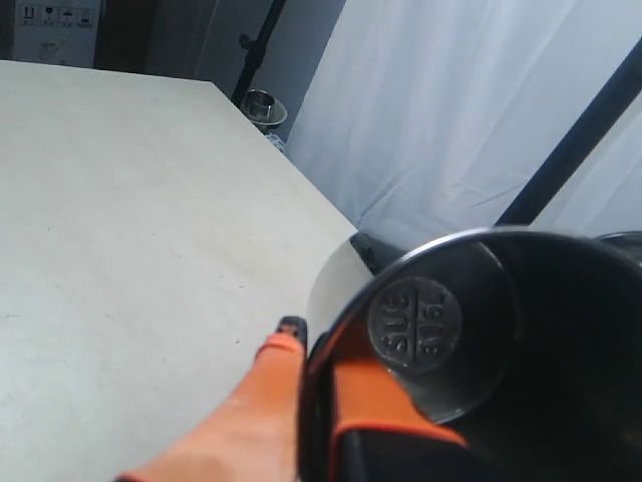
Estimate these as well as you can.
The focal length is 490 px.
Find the depth of the steel mug at pixel 471,332.
(1) 0.322 meters
(2) 0.480 meters
(3) 0.145 meters
(4) 0.216 meters
Answer: (3) 0.145 meters
How far back from the lens is point 613,169?
(1) 0.786 meters
(2) 0.503 meters
Answer: (2) 0.503 meters
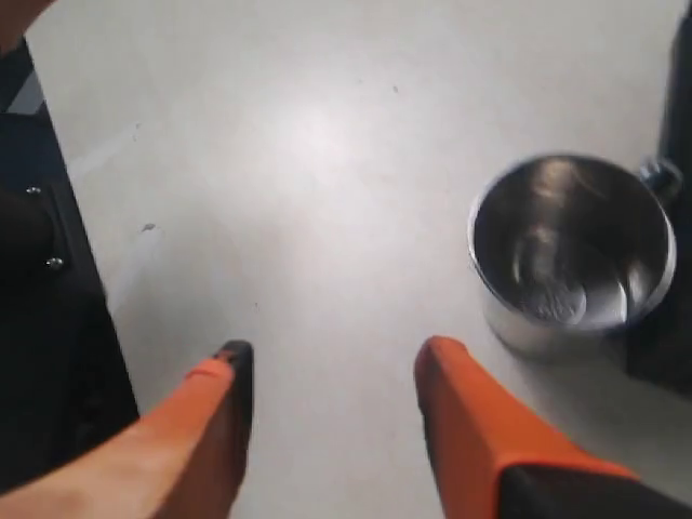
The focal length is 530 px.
Find the depth of point 98,271.
(1) 0.283 meters
(2) 0.899 meters
(3) 0.416 meters
(4) 0.612 meters
Answer: (3) 0.416 meters
How far back from the lens is the table at pixel 323,140?
(1) 0.976 meters
(2) 1.517 meters
(3) 0.403 meters
(4) 0.627 meters
Answer: (3) 0.403 meters
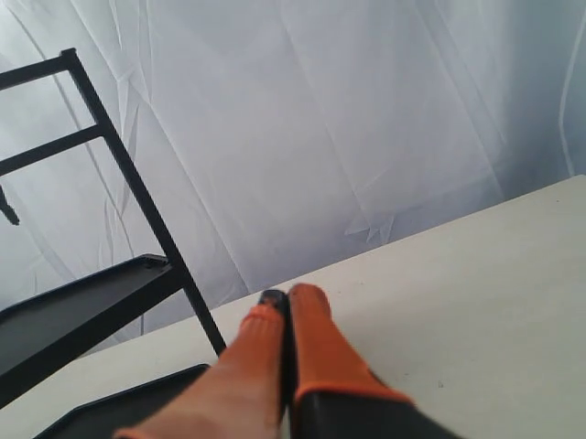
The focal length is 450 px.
Find the depth of the rack at pixel 100,302.
(1) 0.102 meters
(2) 0.207 meters
(3) 0.421 meters
(4) 0.854 meters
Answer: (3) 0.421 meters
How far back from the lens is point 94,326?
(1) 0.211 meters
(2) 0.381 meters
Answer: (2) 0.381 meters
